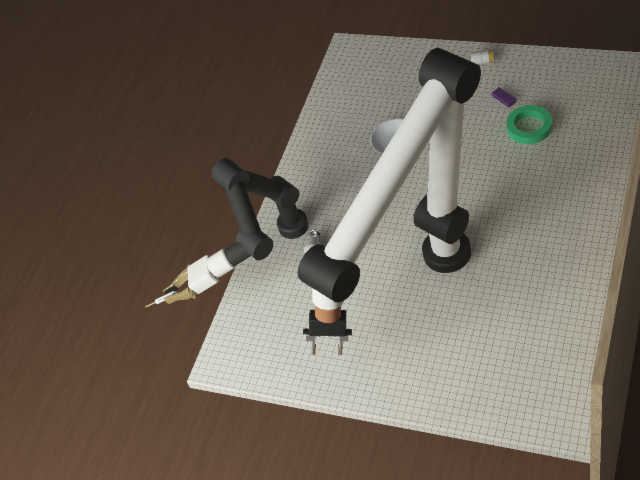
[INFO] depth to the surface at x=43, y=54: 4.43 m.
[INFO] which nearer the battery at pixel x=482, y=57 vs the surface at x=355, y=221: The surface at x=355, y=221.
[INFO] depth reading for the block at pixel x=504, y=97: 2.76 m.
[INFO] true distance the battery at pixel x=482, y=57 to the block at pixel x=504, y=97: 0.15 m.
[INFO] camera depth of the surface at x=596, y=31: 3.89 m.
[INFO] camera-to-surface at x=153, y=375 distance: 3.33 m.
[INFO] Euclidean distance the surface at x=153, y=375 to the surface at x=470, y=255: 1.29 m.
